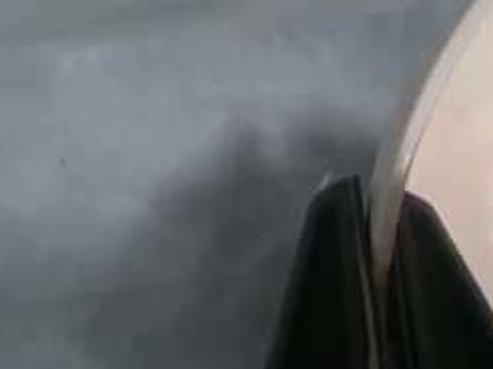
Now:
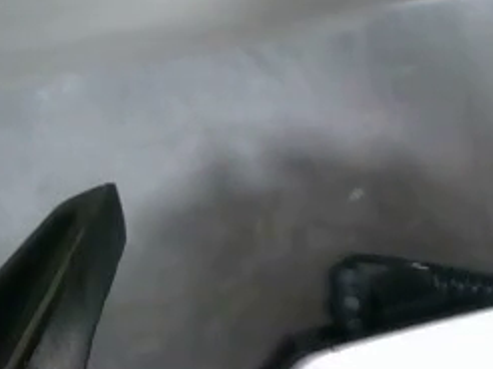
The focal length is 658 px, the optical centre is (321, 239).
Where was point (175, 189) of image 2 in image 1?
[196, 167]
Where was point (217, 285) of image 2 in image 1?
[235, 267]
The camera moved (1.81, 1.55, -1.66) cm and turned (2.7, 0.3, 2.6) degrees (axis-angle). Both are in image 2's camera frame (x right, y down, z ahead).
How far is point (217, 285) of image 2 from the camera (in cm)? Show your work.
Match in image 1: (235, 267)
Lens distortion: small
Corrected for the turn = (235, 267) rotated by (-2.7, -0.3, -2.6) degrees = (233, 302)
Parallax in y = 302 - 285 = 17 px
Pixels from centre = 302 - 239 = 63 px
Depth = (focal length * move down - pixels from centre * move ahead) / parallax = (658 * 1.55 - 63 * (-1.66)) / 17 = (1019.9 - (-104.58)) / 17 = 1124.48 / 17 = 66.1 cm
